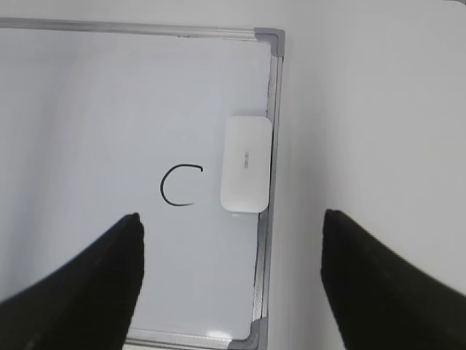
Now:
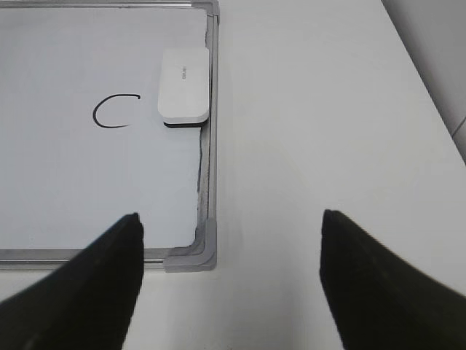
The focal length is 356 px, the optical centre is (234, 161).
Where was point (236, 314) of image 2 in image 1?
out of view
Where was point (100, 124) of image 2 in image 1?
[167, 200]
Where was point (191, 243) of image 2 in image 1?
[247, 337]
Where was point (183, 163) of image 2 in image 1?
[241, 253]
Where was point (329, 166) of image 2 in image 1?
hidden
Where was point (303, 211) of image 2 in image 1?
hidden
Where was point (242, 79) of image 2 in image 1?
[301, 149]
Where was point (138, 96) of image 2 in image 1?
[201, 168]
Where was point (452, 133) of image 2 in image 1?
out of view
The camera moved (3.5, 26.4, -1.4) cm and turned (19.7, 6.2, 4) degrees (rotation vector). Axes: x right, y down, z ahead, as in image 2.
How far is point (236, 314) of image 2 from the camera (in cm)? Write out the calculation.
Same point in image 1: out of view, so can't triangulate
Estimated depth: about 31.8 cm
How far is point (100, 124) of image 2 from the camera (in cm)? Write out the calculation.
Same point in image 1: (167, 200)
Lens distortion: small
With the camera's turn undone = (167, 200) rotated by (-19.7, -6.2, -4) degrees = (124, 345)
Parallax in y = 345 - 124 = 221 px
Pixels from centre = 345 - 161 = 184 px
Depth = (focal length * move down - pixels from centre * move ahead) / parallax = (356 * 26.4 - 184 * (-1.4)) / 221 = (9398.4 - (-257.6)) / 221 = 9656 / 221 = 43.7 cm
